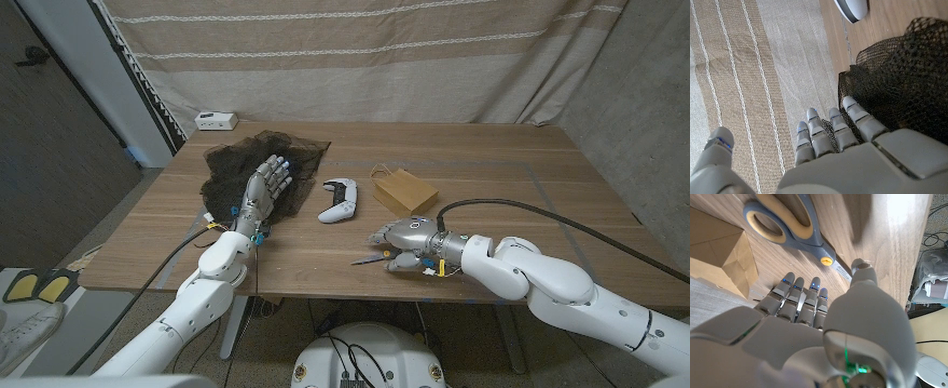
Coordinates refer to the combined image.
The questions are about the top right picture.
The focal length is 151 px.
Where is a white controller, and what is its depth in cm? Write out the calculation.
Location: (849, 2)
Endpoints: (837, 6), (867, 6)
Size in the image = 867 − 837 = 30 px
Physical size ≈ 3.9 cm
Distance from the camera = focal length × physical size / size in the image = 151 × 3.9 / 30 = 19.6 cm
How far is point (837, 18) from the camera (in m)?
0.38
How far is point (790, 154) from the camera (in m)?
0.58
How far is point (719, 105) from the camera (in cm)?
61.8
